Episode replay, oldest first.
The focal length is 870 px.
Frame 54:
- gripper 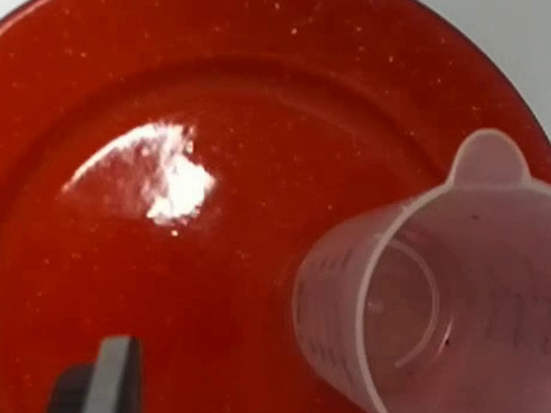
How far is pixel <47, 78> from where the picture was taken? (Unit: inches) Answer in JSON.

{"result_in": 11.5}

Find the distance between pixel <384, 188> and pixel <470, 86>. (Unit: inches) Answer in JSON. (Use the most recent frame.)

{"result_in": 1.8}

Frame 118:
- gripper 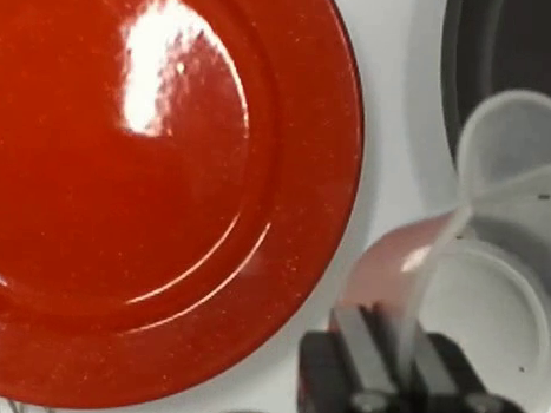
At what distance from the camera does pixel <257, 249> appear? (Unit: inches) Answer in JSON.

{"result_in": 16.4}

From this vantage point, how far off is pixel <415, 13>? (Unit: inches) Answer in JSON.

{"result_in": 17.2}

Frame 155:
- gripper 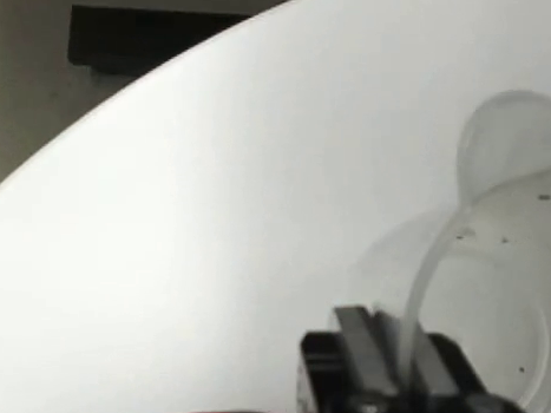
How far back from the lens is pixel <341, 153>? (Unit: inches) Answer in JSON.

{"result_in": 15.1}

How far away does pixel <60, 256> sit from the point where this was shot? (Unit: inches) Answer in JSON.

{"result_in": 14.3}

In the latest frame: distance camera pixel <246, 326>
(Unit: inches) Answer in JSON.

{"result_in": 14.4}

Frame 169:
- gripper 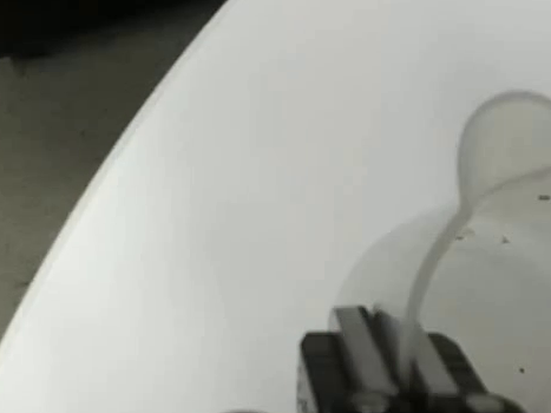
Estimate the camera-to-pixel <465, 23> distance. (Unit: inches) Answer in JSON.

{"result_in": 10.3}

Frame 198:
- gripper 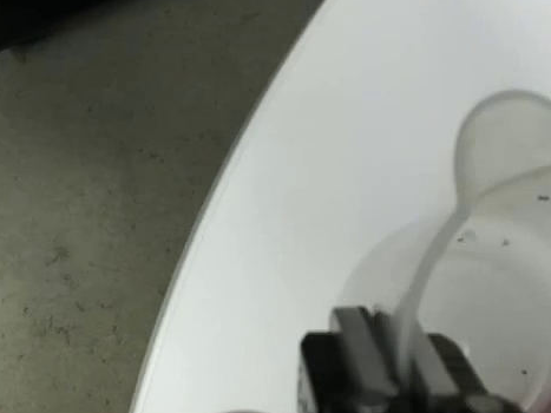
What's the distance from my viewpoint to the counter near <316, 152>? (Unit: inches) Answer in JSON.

{"result_in": 12.0}

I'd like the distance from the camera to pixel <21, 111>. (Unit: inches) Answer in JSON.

{"result_in": 40.6}

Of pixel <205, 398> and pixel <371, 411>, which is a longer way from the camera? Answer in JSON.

{"result": "pixel <205, 398>"}

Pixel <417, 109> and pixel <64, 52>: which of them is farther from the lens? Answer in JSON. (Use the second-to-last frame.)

{"result": "pixel <64, 52>"}

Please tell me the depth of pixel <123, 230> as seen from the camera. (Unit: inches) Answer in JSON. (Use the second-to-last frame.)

{"result_in": 9.4}

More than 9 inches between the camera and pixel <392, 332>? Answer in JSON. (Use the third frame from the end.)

{"result": false}

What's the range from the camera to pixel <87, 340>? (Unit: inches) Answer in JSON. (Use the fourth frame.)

{"result_in": 9.3}

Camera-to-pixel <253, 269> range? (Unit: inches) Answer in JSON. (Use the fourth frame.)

{"result_in": 9.6}

